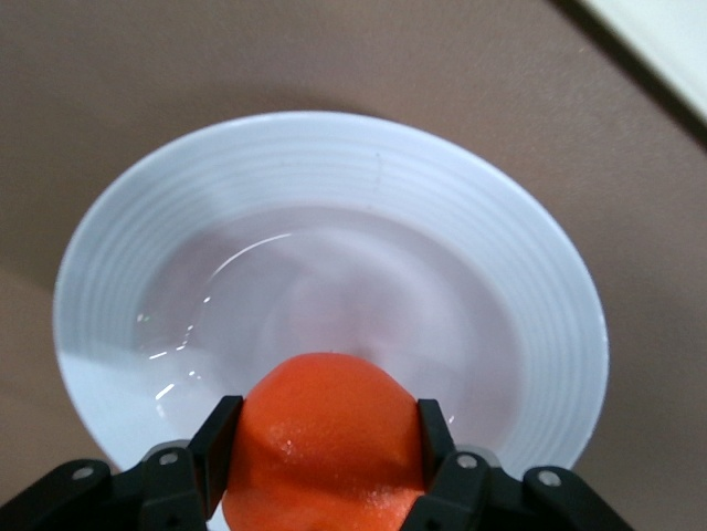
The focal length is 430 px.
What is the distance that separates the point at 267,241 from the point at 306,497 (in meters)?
0.091

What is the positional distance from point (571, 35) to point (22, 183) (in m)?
0.215

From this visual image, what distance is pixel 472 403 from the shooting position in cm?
18.7

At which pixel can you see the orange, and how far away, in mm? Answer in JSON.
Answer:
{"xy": [328, 444], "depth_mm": 127}

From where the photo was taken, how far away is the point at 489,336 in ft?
0.560

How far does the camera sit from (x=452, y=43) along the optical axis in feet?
0.469

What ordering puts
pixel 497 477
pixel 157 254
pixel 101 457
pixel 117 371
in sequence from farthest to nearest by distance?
pixel 101 457 → pixel 117 371 → pixel 157 254 → pixel 497 477

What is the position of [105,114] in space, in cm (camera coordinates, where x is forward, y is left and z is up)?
(16.1, 9.5, 5.9)

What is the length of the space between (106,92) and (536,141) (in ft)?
0.521

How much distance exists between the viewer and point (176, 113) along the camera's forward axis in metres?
0.159

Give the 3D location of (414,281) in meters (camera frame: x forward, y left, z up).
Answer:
(0.169, -0.023, -0.004)

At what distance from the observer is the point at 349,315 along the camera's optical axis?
0.180m

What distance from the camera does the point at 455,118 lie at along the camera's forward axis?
0.502 feet

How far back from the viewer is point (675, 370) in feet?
0.610

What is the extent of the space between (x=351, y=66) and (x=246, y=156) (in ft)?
0.159

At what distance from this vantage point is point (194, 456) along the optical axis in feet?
0.383

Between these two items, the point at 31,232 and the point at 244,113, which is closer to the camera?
the point at 244,113

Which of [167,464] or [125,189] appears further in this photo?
[125,189]
